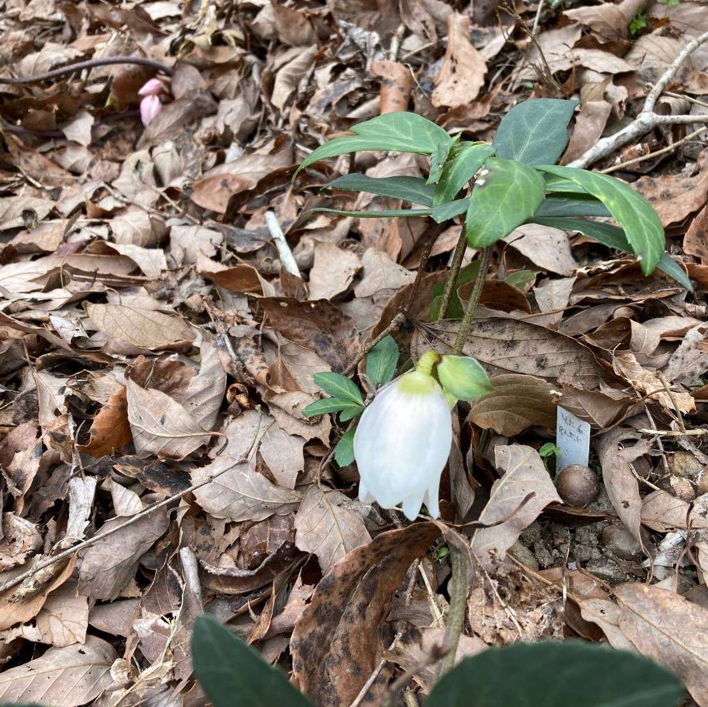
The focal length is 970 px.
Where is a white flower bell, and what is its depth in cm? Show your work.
Pixel: (405, 442)
Endpoints: (392, 508), (423, 354)
Apparent span = √((423 - 392)² + (508 - 354)²) = 157 px
Real span ≈ 5.7 cm
Distance = focal length · real span / apparent span = 970 · 5.7 / 157 = 35.2 cm
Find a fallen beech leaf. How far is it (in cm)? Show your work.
Pixel: (515, 348)
Endpoints: (418, 329), (599, 365)
Apparent span = √((599 - 418)² + (365 - 329)²) = 185 px
Real span ≈ 8.8 cm
Distance = focal length · real span / apparent span = 970 · 8.8 / 185 = 46.1 cm
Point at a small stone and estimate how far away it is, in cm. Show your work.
Pixel: (577, 485)
Endpoints: (561, 471), (593, 500)
Apparent span = √((593 - 561)² + (500 - 471)²) = 43 px
Real span ≈ 1.9 cm
Distance = focal length · real span / apparent span = 970 · 1.9 / 43 = 42.9 cm
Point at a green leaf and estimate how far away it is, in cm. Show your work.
Pixel: (616, 243)
Endpoints: (537, 211), (692, 287)
Apparent span = √((692 - 537)² + (287 - 211)²) = 173 px
Real span ≈ 7.3 cm
Distance = focal length · real span / apparent span = 970 · 7.3 / 173 = 40.9 cm
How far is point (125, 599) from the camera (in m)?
0.464
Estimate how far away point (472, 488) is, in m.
0.443
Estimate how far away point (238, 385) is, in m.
0.521
